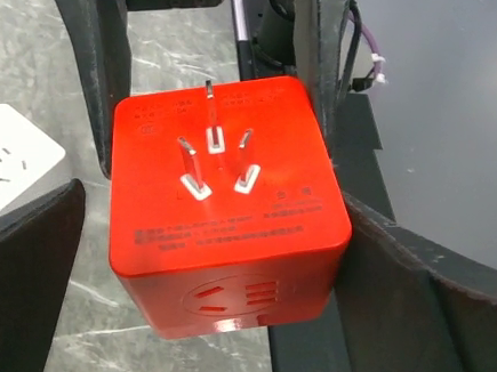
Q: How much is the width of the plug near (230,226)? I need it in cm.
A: 5.8 cm
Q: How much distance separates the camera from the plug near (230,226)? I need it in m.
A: 0.109 m
